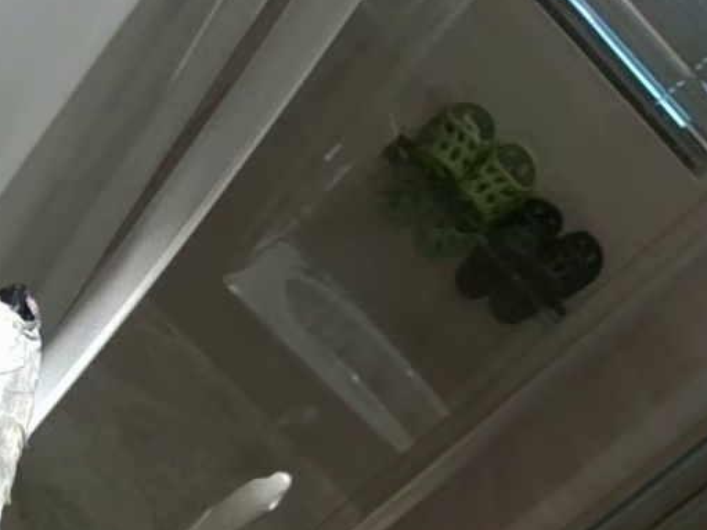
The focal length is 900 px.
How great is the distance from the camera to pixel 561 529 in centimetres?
134.1

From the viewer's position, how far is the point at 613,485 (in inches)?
51.66

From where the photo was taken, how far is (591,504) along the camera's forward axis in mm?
1323

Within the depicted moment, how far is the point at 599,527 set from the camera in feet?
4.248

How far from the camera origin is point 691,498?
1.278m
